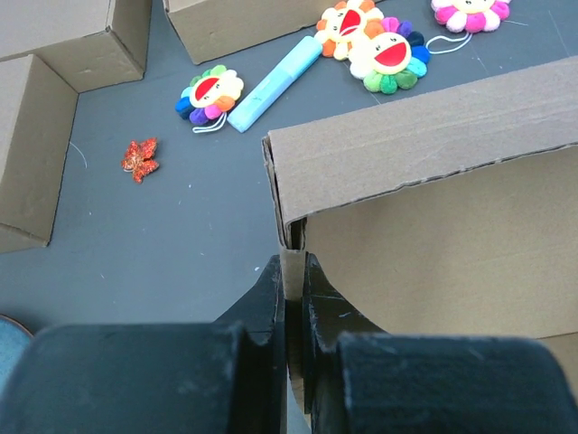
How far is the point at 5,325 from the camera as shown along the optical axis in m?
0.289

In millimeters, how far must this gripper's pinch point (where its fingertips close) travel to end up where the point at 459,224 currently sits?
84

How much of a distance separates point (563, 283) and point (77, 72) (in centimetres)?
47.0

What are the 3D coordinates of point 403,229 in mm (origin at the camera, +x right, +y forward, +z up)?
(52, 169, -6)

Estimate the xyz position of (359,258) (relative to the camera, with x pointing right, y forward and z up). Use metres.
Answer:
(0.033, 0.174, -0.020)

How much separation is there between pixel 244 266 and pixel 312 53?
213 mm

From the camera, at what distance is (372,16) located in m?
0.335

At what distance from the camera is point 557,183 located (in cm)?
16.2

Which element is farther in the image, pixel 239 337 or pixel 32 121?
pixel 32 121

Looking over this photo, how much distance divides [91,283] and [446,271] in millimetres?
294

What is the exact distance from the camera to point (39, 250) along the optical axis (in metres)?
0.338

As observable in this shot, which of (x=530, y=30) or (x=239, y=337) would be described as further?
(x=530, y=30)

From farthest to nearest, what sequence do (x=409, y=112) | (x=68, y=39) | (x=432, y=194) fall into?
(x=68, y=39) > (x=432, y=194) > (x=409, y=112)

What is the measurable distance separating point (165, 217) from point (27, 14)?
0.279m

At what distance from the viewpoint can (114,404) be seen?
0.030 m

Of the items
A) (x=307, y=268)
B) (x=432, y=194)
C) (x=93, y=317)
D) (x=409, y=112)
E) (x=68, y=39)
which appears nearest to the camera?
(x=409, y=112)

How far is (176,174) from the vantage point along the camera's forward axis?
0.338 m

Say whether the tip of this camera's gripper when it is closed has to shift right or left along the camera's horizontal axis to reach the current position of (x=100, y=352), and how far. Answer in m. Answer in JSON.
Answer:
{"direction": "left", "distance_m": 0.019}

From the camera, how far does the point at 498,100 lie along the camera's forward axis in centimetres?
10.2

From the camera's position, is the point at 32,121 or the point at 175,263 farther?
the point at 32,121

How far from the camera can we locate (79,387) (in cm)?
3.1

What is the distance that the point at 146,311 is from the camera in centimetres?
29.5

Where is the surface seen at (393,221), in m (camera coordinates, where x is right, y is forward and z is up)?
(0.047, 0.166, -0.002)

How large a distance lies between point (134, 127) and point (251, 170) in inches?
5.84

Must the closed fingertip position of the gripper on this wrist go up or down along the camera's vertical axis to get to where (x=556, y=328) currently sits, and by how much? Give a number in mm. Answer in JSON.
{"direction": "down", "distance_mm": 49}

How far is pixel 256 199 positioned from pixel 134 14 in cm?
26.8

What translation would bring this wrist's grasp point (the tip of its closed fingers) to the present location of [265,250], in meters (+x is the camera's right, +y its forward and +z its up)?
(-0.025, 0.144, -0.008)
